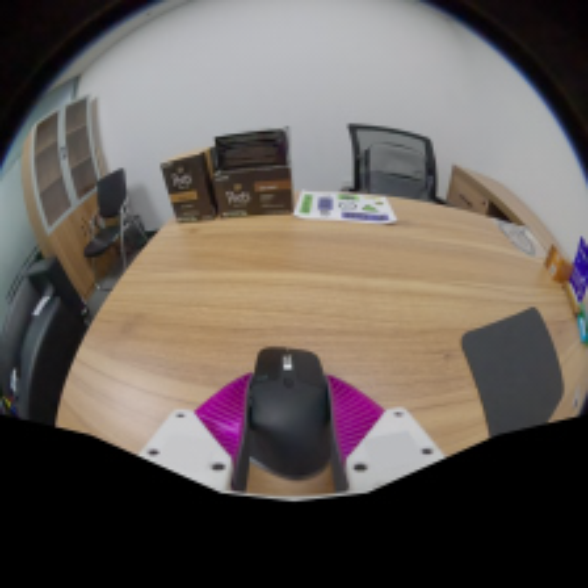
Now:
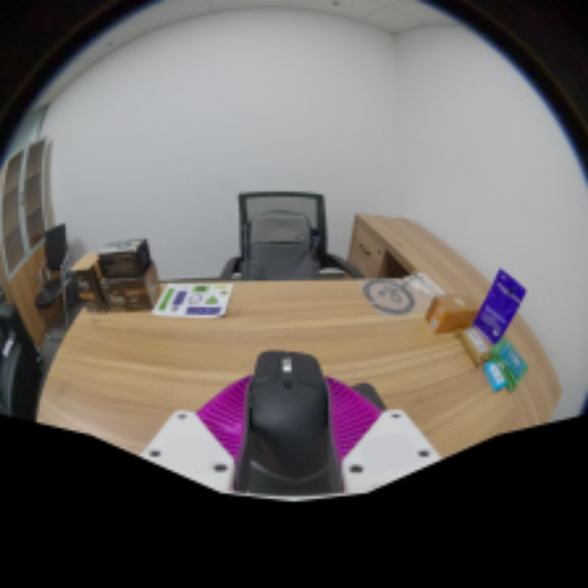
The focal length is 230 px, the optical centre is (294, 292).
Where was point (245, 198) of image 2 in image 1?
[355, 129]
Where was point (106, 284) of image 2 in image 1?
[223, 176]
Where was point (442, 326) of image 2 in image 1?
[557, 274]
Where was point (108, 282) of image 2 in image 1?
[228, 173]
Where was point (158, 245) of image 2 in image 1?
hidden
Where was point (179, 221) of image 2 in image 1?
hidden
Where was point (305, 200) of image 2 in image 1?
[414, 141]
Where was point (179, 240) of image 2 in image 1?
hidden
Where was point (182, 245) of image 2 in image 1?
hidden
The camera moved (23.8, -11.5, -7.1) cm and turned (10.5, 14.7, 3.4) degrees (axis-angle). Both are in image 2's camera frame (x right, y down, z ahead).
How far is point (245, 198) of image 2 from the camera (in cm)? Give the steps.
In image 1: (355, 129)
Lens distortion: too large to triangulate
Depth by eye ≈ 101.1 cm
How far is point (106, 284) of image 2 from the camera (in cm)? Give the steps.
In image 1: (223, 176)
Lens distortion: too large to triangulate
Depth by eye ≈ 42.8 cm
